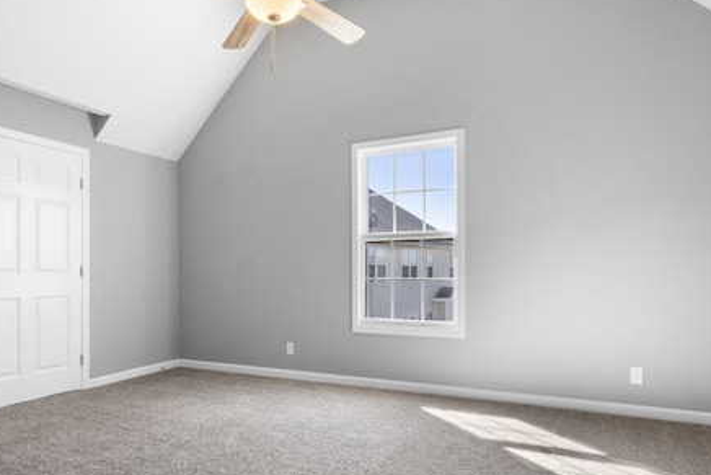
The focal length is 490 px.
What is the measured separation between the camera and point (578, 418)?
3.44m

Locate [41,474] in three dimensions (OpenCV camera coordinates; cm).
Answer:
(-163, 123, 244)

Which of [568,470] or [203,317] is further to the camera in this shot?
[203,317]

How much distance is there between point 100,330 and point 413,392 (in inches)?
117

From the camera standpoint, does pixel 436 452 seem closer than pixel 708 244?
Yes

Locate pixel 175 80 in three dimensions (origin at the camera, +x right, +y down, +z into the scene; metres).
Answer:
(-1.70, -1.46, 4.71)

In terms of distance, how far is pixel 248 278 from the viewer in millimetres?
4967

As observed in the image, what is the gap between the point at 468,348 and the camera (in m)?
4.03

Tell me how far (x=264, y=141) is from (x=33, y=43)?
202 cm

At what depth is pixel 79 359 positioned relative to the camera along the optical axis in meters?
4.33

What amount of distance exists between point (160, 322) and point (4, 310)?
1.57 metres

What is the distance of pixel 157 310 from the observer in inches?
202

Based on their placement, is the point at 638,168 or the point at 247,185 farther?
the point at 247,185

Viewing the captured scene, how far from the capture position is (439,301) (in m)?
4.30

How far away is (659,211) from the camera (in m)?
3.53

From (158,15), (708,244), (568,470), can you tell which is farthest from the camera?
(158,15)

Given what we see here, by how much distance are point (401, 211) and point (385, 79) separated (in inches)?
45.8

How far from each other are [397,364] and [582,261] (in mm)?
1714

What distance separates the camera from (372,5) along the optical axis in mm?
4566

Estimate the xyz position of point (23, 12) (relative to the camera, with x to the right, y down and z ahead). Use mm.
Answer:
(-2281, -1536, 3444)

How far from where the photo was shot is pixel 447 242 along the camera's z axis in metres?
4.28

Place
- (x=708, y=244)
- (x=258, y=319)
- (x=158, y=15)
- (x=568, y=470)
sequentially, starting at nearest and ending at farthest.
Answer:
(x=568, y=470) < (x=708, y=244) < (x=158, y=15) < (x=258, y=319)

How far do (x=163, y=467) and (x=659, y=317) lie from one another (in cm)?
335
